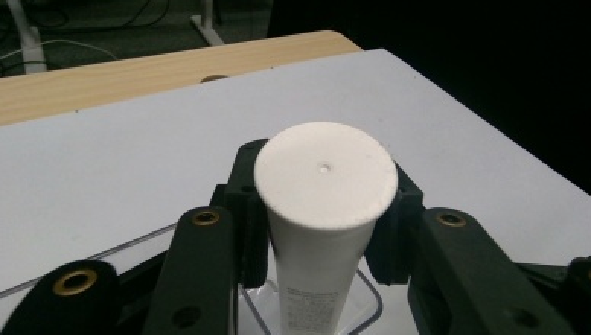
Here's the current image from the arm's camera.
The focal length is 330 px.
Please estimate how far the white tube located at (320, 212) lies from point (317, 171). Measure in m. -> approximately 0.012 m
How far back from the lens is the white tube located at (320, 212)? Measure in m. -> approximately 0.076 m
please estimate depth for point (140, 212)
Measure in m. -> approximately 0.225 m
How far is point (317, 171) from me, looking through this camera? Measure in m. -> approximately 0.084 m
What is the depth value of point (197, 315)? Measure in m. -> approximately 0.050 m
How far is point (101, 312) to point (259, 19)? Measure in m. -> approximately 1.949 m
